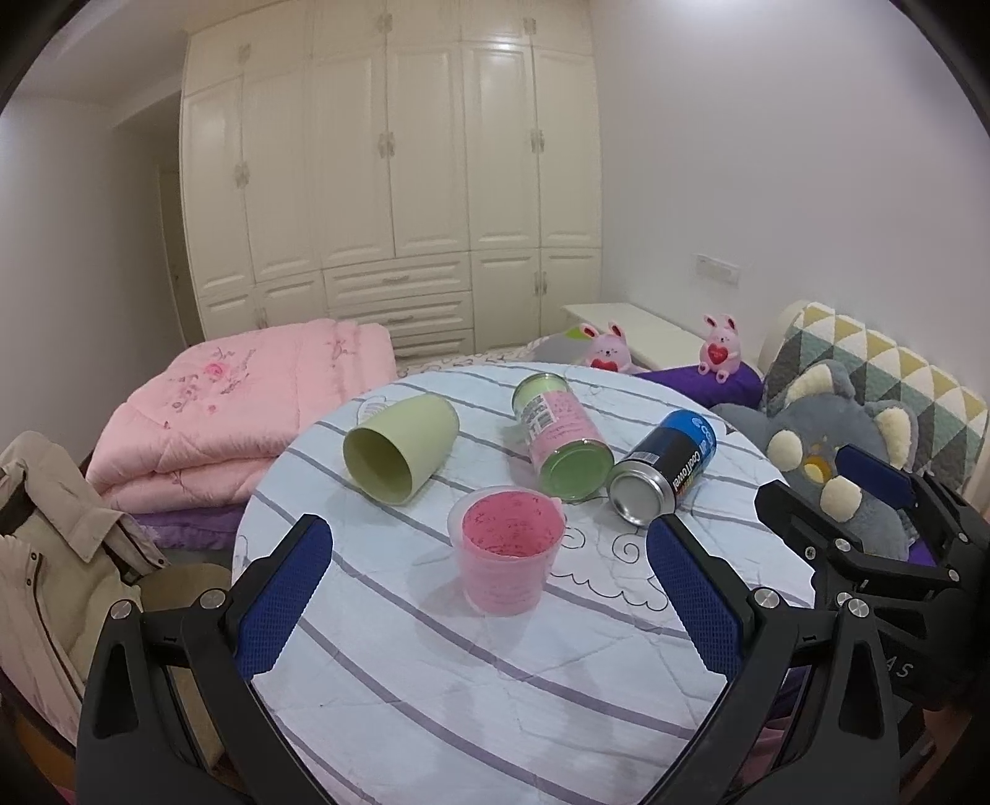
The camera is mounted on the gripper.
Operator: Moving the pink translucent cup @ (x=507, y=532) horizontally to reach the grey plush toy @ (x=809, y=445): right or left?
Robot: right
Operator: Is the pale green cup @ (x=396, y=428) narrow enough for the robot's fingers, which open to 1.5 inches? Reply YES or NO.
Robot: NO
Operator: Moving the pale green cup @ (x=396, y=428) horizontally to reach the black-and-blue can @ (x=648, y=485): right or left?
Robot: right
